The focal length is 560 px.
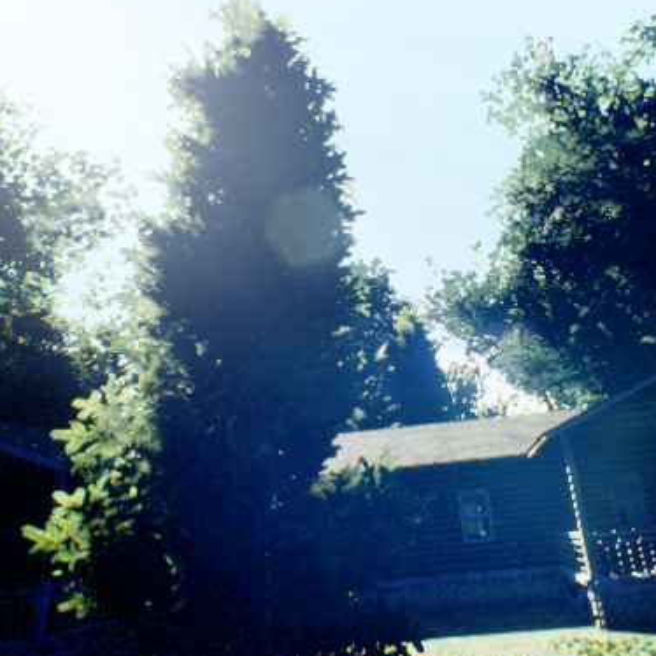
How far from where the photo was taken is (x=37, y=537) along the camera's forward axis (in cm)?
844

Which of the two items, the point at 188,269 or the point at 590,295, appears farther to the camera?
the point at 590,295

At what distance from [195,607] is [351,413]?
14.3 feet

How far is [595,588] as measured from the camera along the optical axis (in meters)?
13.2

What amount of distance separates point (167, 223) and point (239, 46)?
14.1 feet

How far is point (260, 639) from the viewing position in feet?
24.1

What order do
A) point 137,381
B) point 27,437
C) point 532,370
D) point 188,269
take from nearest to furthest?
point 188,269
point 137,381
point 27,437
point 532,370

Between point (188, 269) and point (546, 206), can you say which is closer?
point (188, 269)

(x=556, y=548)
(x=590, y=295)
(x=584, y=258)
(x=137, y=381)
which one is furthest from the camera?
(x=590, y=295)

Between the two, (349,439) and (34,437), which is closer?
(34,437)

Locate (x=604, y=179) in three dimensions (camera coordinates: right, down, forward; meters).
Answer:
(14.59, -7.84, 27.61)

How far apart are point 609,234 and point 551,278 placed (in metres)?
5.14

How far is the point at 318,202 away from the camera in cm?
937

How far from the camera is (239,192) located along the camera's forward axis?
984 cm

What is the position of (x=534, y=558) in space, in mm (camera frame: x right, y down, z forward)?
(6749, 7412, 18087)

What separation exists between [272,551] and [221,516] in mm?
916

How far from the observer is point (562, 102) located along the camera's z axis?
2827cm

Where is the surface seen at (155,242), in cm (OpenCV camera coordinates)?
(-295, -153, 1013)

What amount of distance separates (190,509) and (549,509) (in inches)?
569

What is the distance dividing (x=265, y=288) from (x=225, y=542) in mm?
3571

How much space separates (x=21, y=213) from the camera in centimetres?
3209

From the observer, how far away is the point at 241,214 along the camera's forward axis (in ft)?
31.2

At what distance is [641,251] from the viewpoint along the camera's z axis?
88.9 feet
